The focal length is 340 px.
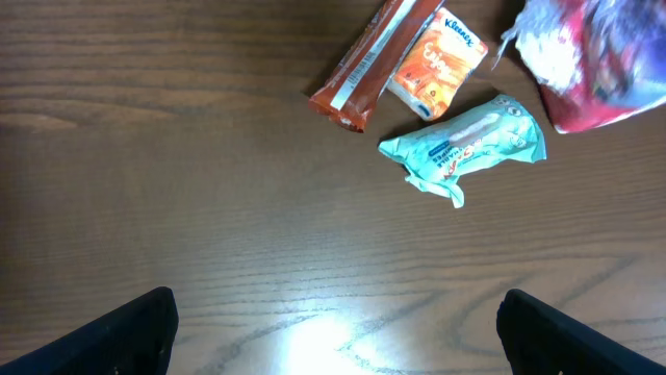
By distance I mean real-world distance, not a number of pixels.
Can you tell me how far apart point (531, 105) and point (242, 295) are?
1.015 ft

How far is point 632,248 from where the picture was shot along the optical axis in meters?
0.328

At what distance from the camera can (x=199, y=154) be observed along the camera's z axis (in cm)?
27.5

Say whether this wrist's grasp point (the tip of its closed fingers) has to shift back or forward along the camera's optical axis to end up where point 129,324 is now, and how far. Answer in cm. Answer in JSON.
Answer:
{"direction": "back", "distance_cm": 1.8}

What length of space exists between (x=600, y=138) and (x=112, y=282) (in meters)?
0.454

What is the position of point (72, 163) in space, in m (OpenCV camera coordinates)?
(-0.207, -0.020, 0.263)

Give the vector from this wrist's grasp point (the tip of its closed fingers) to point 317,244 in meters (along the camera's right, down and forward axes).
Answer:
(-0.014, 0.014, 0.193)

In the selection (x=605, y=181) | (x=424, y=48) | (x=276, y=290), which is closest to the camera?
(x=424, y=48)

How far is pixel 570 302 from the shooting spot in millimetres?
321

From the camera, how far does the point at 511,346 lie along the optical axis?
3.52 inches

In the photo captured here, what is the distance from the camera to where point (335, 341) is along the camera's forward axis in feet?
0.958

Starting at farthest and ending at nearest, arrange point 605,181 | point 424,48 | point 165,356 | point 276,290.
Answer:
point 605,181
point 276,290
point 424,48
point 165,356

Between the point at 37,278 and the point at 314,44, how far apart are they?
11.38 inches

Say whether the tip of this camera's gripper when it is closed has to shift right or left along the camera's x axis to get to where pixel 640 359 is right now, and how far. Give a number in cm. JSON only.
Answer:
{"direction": "right", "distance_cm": 5.5}

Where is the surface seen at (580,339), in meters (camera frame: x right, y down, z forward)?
(0.049, 0.030, 0.066)

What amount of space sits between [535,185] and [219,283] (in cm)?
29.7

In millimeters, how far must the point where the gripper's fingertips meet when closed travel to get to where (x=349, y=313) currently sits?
212

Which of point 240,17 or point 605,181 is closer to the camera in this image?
point 240,17

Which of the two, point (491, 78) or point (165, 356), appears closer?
point (165, 356)

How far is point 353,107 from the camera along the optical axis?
264mm

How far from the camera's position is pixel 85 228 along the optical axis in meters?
0.265

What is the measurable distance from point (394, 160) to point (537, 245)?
0.159 meters

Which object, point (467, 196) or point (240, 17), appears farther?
point (467, 196)

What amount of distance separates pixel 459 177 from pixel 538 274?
122mm

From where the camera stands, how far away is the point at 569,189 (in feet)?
1.046

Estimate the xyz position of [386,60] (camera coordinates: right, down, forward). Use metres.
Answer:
(0.040, -0.099, 0.262)

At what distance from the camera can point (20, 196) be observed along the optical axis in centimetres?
25.8
